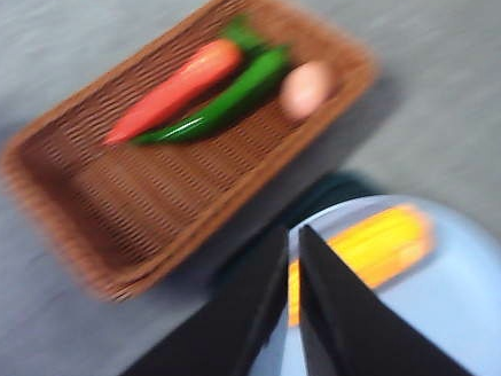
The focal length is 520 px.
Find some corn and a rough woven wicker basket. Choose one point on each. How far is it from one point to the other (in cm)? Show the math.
Corn: pixel (392, 239), depth ~ 36.7 cm
Rough woven wicker basket: pixel (125, 210), depth ~ 44.5 cm
Difference across the image ~ 21.4 cm
Depth difference = 44.5 - 36.7 = 7.8 cm
Straight-line distance = sqrt(difference across the image**2 + depth difference**2) = sqrt(21.4**2 + 7.8**2) = 22.8 cm
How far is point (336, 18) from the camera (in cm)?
58.8
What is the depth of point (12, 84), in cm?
56.4
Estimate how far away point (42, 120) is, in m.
0.44
